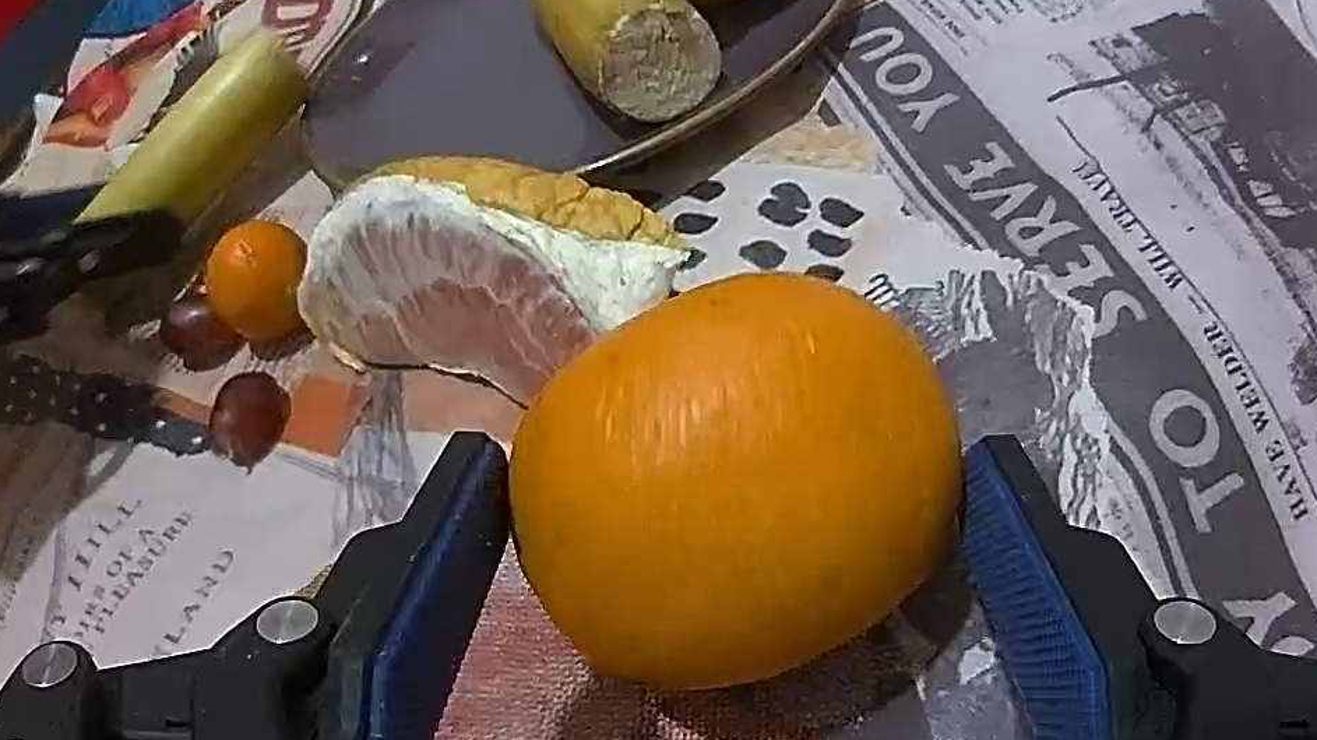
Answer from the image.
> Suppose the picture is mirrored left-to-right. Is the orange at pixel (740, 476) then to the left or right of the peeled pomelo segment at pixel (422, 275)?
left
> If every pixel's x were replaced by width minus x, which side would the peeled pomelo segment land on, left or right?
right
> In a Cartesian frame with y pointing up over the image, would subtracting the y of the peeled pomelo segment from the y of the orange at pixel (740, 476) give a positive or negative number?
negative
> Suppose a depth sensor read the orange at pixel (740, 476) as exactly as far away as the peeled pomelo segment, and the reading for the peeled pomelo segment was accurate. Was the reading for the orange at pixel (740, 476) too high or too low?
too high
